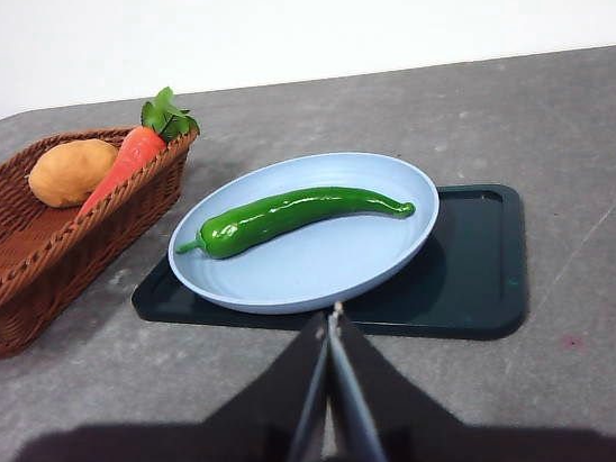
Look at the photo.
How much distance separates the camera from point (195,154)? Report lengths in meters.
0.611 meters.
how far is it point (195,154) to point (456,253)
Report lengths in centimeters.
37.5 centimeters.
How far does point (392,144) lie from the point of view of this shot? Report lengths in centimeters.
51.9 centimeters.
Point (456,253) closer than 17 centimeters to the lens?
No.
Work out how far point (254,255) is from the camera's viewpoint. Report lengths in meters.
0.385 meters.
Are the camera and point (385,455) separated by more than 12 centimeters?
No.
